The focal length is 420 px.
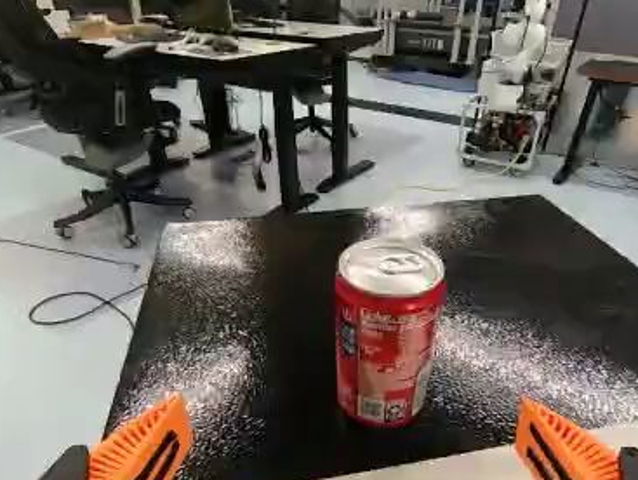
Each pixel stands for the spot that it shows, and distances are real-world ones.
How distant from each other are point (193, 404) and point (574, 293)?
1.080ft

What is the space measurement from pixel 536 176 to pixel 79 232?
2.76 m

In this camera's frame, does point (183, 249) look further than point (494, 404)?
Yes

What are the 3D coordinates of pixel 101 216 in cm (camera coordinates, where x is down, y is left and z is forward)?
(-10.6, 113.9, 233.7)

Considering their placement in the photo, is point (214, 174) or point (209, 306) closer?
point (209, 306)

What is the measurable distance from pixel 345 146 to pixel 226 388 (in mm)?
2448

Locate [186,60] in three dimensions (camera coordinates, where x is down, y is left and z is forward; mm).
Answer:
(-639, 476, 1707)

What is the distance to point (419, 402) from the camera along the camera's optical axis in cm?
24.1

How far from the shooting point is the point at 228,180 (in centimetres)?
282.3

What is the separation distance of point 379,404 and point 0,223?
8.688 feet

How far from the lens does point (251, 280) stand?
38.2 cm

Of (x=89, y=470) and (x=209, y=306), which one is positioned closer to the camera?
(x=89, y=470)

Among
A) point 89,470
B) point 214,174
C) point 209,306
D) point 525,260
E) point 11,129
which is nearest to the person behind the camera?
point 89,470

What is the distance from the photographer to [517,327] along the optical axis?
0.32 m

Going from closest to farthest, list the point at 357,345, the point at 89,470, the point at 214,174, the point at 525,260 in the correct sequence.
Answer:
the point at 89,470, the point at 357,345, the point at 525,260, the point at 214,174

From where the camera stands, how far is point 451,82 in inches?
206.15

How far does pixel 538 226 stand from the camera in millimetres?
462

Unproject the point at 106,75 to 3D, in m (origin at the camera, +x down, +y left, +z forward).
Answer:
(-0.595, 0.786, 1.753)

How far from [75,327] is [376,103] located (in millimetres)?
3717

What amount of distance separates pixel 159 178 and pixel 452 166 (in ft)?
6.38

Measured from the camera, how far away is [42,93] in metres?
1.89

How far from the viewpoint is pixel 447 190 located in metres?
2.64

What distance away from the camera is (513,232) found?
452 millimetres
